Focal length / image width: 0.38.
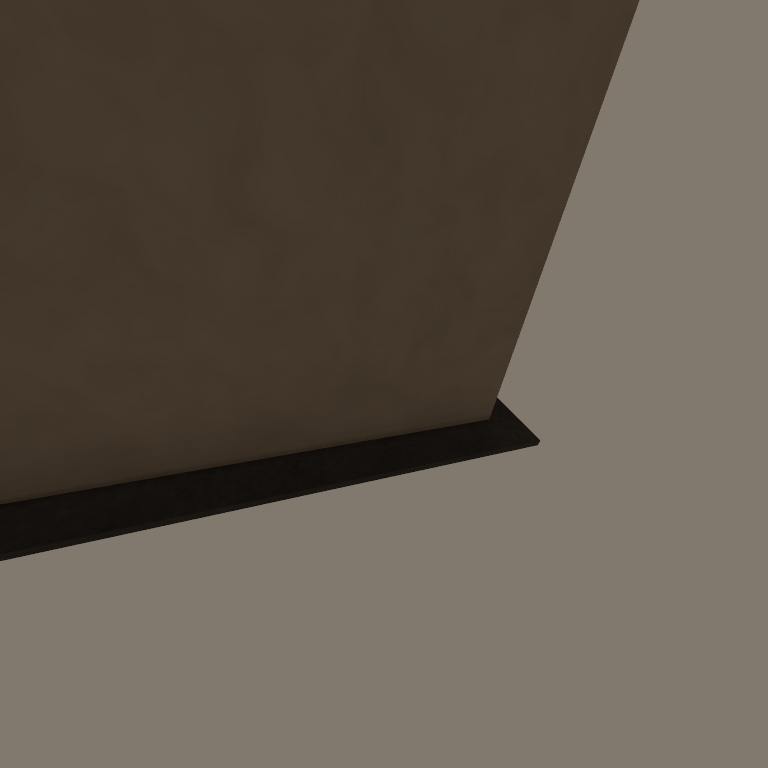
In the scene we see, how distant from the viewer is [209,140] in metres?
1.075

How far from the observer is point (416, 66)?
1.136 metres

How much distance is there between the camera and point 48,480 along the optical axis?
62.67 inches

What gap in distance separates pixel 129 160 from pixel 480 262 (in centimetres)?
151.0

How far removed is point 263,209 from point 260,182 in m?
0.090

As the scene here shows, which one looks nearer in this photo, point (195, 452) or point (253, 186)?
point (253, 186)

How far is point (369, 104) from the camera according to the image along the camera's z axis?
45.46 inches

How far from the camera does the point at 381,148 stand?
48.92 inches

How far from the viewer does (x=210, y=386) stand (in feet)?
5.188

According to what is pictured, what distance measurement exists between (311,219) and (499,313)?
120.4 cm

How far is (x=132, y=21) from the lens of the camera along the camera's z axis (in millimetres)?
888

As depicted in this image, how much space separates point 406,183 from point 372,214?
0.192 metres

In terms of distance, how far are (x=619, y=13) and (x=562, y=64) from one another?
0.876 ft

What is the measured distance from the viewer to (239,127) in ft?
3.543

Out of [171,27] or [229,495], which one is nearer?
[171,27]

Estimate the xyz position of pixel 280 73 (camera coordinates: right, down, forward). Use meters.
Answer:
(-0.346, -1.037, 1.038)

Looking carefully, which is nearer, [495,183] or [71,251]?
[71,251]

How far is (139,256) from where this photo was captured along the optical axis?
1194 mm

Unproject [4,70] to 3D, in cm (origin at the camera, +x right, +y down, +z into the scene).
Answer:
(-105.9, -87.5, 86.7)

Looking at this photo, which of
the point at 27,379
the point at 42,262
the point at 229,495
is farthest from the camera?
the point at 229,495

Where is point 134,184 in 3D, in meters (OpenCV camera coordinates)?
(-0.866, -0.692, 1.078)

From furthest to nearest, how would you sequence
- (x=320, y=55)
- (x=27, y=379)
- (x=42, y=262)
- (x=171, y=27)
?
(x=27, y=379) → (x=42, y=262) → (x=320, y=55) → (x=171, y=27)

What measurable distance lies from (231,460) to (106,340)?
2.958 ft
